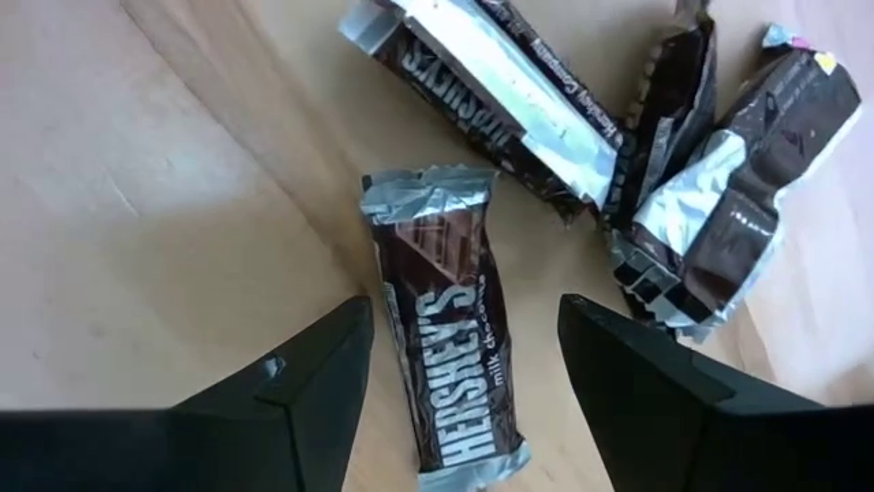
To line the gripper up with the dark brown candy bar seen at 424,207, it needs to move 13 mm left.
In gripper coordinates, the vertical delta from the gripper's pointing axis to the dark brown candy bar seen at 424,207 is 29 mm up.
